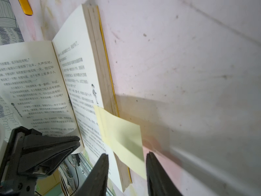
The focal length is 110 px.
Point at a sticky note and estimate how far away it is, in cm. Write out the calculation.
Position in the image: (121, 135)
Edges: (95, 105), (143, 158)
Size in pixels = √((143 − 95)² + (158 − 105)²) = 72 px
Actual size ≈ 7.4 cm
Distance = focal length × actual size / size in pixels = 110 × 7.4 / 72 = 11.3 cm
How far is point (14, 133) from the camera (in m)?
0.182
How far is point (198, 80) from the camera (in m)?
0.062
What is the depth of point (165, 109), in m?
0.083
